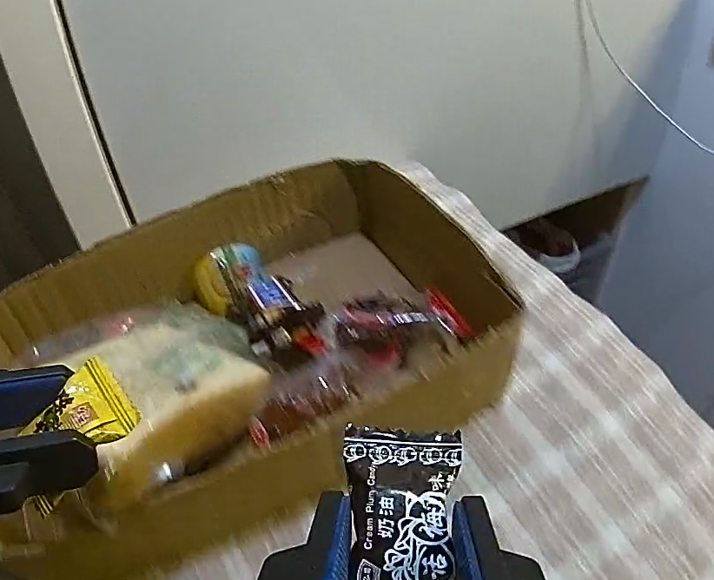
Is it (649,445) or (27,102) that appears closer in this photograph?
(649,445)

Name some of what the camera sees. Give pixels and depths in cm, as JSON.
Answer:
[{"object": "white cabinet", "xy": [306, 1], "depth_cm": 32.9}, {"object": "yellow packet", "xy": [89, 409], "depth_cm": 13.8}, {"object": "black cream plum candy packet", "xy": [403, 530], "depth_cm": 11.1}, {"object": "box", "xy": [462, 374], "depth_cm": 22.5}]

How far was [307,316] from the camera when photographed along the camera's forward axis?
0.871ft

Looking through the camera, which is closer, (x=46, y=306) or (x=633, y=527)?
(x=633, y=527)

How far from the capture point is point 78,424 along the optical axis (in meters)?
0.134

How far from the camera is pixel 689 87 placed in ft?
1.804

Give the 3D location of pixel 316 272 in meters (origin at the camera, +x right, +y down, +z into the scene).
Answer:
(-0.026, -0.012, 0.345)

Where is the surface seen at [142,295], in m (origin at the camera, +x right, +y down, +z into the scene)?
(-0.135, 0.000, 0.320)

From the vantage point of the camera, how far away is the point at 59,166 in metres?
0.303

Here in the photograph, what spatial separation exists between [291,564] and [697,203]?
0.716 metres

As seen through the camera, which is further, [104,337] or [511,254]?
[511,254]

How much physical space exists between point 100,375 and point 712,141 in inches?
27.25

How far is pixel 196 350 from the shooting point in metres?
0.250

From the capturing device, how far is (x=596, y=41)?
0.466 meters

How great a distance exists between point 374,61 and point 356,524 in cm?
35.7

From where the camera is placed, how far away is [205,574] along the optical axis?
0.212 m

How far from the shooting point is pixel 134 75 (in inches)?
11.94

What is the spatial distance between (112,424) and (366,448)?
0.239 feet
